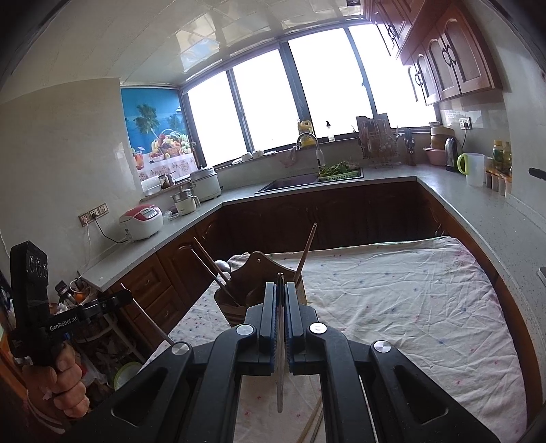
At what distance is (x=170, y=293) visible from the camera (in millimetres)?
1122

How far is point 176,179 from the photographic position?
6.576 feet

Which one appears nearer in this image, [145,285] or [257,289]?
[257,289]

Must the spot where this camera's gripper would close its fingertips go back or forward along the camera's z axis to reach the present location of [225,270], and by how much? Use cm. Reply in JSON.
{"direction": "forward", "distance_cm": 27.0}

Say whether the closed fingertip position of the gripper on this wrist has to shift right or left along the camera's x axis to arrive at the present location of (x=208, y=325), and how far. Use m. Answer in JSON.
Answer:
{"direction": "left", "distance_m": 0.171}

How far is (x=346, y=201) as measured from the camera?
128.3 cm

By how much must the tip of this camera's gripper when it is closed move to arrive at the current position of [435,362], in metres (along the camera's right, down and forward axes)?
(0.261, 0.178, 0.094)

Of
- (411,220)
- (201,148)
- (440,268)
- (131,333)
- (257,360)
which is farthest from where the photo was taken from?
(201,148)

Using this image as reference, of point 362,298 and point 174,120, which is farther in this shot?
point 174,120

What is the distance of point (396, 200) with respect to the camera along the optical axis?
115.1 cm

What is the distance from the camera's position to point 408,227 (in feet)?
3.89

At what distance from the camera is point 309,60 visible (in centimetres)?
149.9

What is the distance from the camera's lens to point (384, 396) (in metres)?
0.04

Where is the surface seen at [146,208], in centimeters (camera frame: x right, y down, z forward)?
(-89.2, -17.6, 123.0)

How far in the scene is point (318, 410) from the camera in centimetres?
23.0

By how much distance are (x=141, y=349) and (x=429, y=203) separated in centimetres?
186.1

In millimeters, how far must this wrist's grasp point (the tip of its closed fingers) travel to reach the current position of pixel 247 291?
282

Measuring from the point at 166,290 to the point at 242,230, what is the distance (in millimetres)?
784

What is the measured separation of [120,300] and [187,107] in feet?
8.70

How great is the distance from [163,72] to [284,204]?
193.0cm

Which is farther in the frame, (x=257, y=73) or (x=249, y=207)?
(x=257, y=73)

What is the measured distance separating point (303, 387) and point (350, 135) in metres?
1.88

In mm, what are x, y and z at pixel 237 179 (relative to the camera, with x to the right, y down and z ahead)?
(-422, -567, 2131)

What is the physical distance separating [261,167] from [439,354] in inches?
78.10

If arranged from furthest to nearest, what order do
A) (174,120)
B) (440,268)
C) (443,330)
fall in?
(174,120)
(440,268)
(443,330)

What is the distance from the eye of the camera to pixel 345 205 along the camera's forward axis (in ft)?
4.27

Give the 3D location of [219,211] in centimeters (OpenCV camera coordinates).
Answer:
(-45.2, -17.3, 160.5)
